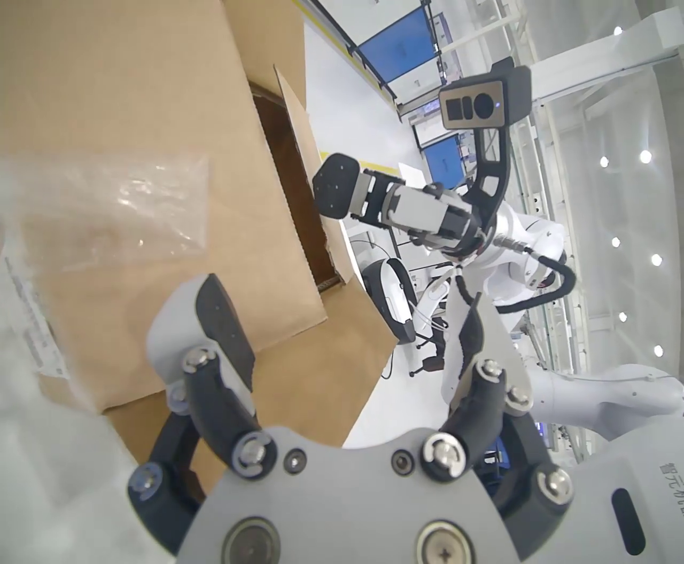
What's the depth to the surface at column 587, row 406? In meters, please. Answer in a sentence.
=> The camera is separated from the surface at column 587, row 406 by 0.42 m.
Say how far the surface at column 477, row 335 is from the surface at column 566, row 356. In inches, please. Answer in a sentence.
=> The straight-line distance between the surface at column 477, row 335 and the surface at column 566, row 356 is 305 in.
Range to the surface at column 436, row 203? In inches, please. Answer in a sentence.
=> The camera is separated from the surface at column 436, row 203 by 6 in.
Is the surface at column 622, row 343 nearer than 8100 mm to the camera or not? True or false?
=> True
